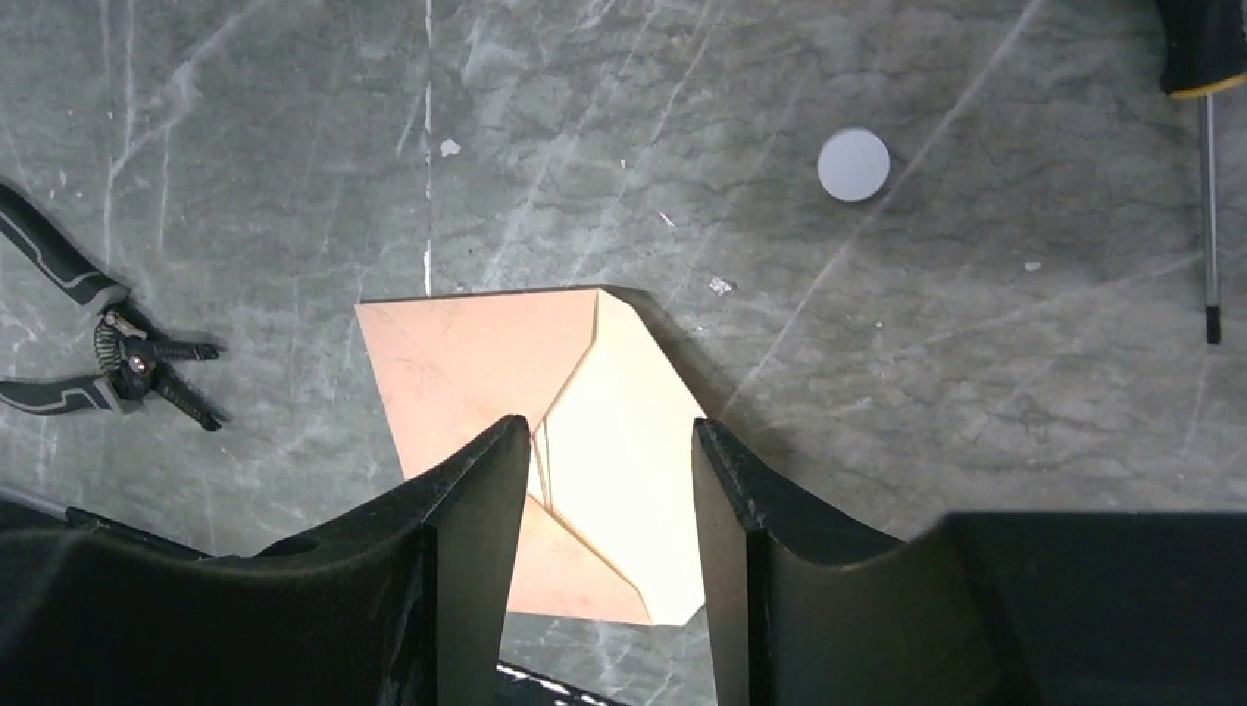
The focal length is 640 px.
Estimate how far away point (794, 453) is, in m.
0.243
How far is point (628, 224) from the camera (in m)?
0.228
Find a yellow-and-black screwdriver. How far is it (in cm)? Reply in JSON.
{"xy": [1206, 44], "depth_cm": 15.5}
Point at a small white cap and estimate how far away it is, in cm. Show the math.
Position in the image: (855, 162)
Edge pixels: (853, 128), (853, 200)
Size in the image = 200 − 128 = 72 px
Real size ≈ 2.0 cm
Distance = focal length × real size ÷ size in the image = 640 × 2.0 ÷ 72 = 17.8 cm
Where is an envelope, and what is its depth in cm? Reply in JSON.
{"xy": [547, 356], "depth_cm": 25.4}
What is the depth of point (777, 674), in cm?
6.4
